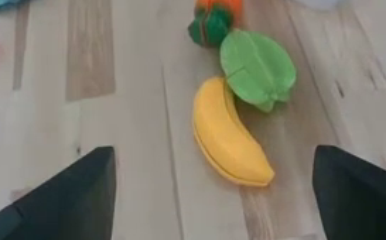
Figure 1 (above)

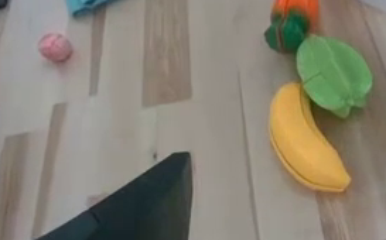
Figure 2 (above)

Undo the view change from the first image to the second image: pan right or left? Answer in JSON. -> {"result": "right"}
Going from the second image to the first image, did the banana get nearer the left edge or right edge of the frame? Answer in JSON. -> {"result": "left edge"}
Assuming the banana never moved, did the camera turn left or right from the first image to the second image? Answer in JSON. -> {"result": "left"}
